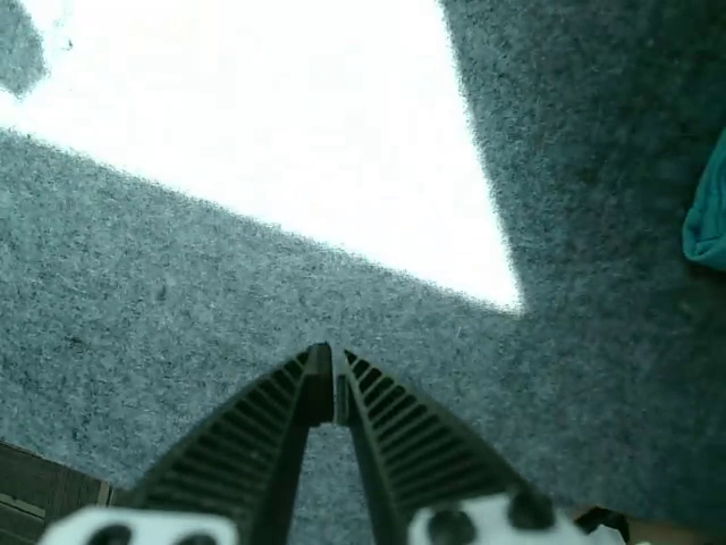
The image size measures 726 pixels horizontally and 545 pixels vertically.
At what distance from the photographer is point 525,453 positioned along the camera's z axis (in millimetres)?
249

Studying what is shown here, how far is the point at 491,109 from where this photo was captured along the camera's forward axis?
0.22 metres

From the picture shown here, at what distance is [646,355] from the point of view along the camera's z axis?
0.23m

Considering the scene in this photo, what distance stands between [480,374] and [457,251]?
2.39 inches

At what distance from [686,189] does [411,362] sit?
0.461 ft

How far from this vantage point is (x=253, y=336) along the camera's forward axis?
259 millimetres

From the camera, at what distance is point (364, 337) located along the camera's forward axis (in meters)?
0.25

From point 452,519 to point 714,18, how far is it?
0.22 m

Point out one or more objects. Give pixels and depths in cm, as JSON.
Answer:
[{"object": "teal shirt", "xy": [709, 217], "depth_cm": 20.8}]

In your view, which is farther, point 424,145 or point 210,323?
point 210,323

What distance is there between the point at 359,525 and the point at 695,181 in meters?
0.23

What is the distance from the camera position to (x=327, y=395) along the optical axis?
0.12 meters

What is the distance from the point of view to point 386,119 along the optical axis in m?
0.23

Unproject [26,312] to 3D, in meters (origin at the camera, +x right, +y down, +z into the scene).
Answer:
(-0.178, 0.021, 0.274)

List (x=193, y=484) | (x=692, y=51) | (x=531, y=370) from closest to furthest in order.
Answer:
(x=193, y=484), (x=692, y=51), (x=531, y=370)

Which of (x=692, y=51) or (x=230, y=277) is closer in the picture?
(x=692, y=51)

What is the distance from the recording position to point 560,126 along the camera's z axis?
215mm

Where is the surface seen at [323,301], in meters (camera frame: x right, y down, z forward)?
(-0.018, 0.013, 0.249)
